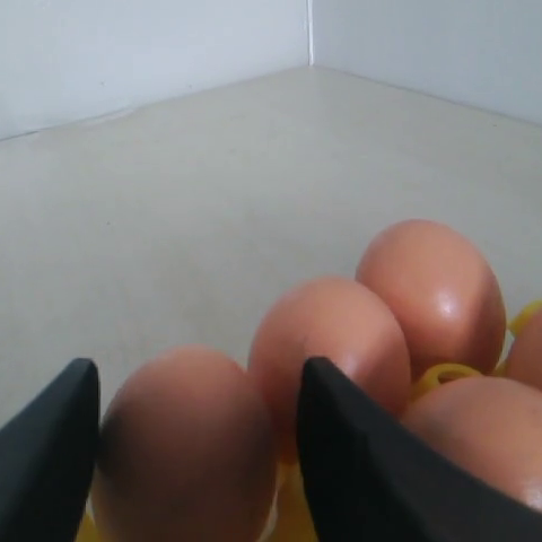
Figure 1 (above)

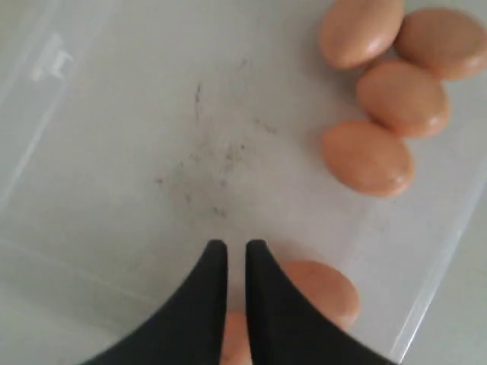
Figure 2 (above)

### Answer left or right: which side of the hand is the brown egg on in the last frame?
right

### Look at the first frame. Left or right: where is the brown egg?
left

